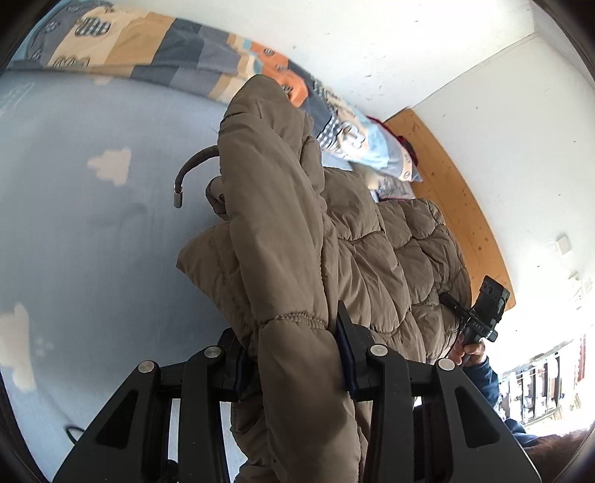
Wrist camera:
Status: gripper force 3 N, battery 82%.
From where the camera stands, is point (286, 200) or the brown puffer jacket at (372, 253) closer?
point (286, 200)
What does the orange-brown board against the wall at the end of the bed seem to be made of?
It seems to be made of wood.
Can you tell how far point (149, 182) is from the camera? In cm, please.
approximately 25.8 cm
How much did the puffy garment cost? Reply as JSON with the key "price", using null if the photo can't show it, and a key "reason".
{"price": null, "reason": "The photo does not show what the garment cost."}
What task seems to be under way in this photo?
Someone seems to be handling or folding a puffy garment on a bed using hand-held grippers.
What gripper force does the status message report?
The status message reports a gripper force of 3 N.
